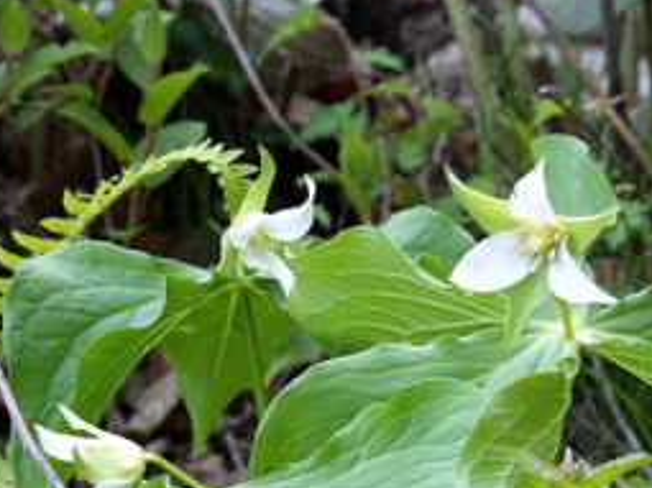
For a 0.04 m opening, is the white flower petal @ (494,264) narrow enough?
yes
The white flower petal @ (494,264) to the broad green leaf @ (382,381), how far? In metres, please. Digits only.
0.105
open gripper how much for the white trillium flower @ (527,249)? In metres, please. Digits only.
0.054
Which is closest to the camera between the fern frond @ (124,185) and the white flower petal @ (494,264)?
white flower petal
